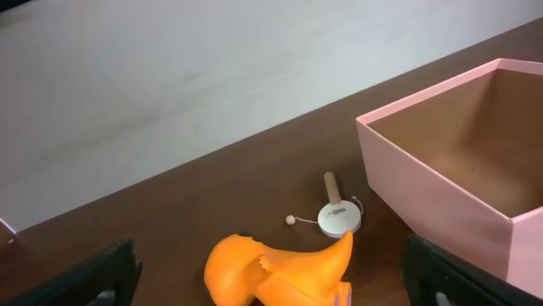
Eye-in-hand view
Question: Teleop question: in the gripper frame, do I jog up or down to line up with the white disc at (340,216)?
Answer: down

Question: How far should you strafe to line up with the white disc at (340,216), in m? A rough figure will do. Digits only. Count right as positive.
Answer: +0.08

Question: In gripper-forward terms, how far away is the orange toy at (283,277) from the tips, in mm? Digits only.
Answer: 82

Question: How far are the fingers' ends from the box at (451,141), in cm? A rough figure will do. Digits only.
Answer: 35

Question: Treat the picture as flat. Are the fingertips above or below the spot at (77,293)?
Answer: above

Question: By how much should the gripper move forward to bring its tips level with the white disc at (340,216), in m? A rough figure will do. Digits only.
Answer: 0.19

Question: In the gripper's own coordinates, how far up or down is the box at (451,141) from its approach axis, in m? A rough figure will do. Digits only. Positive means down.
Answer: +0.07

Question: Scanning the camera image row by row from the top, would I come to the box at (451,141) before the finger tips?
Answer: yes

